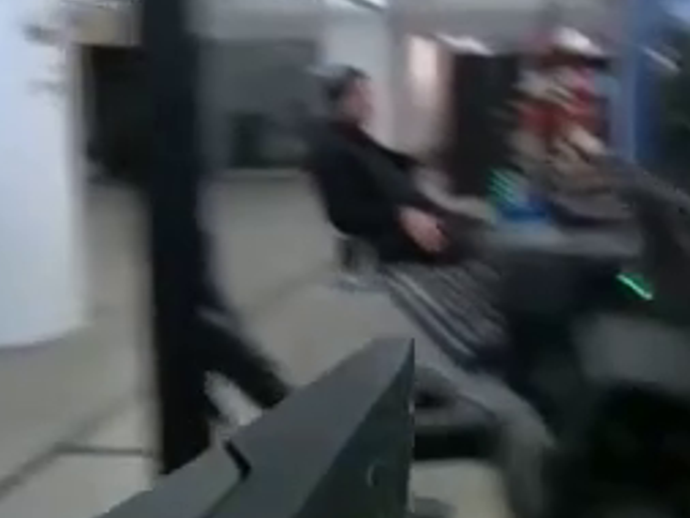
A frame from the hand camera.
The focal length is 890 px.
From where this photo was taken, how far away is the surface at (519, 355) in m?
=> 0.34 meters
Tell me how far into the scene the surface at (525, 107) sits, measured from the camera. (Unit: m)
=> 5.11 meters
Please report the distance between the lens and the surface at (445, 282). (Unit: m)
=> 1.34 meters
